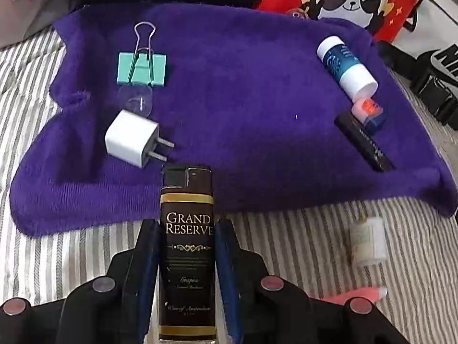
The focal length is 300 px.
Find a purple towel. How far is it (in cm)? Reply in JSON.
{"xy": [250, 104], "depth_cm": 25.3}
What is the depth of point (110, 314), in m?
0.070
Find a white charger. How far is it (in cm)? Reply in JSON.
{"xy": [133, 139], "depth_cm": 19.0}
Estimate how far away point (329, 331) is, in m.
0.062
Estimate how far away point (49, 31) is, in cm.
29.1
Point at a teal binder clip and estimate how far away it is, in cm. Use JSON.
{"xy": [141, 67], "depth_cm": 24.4}
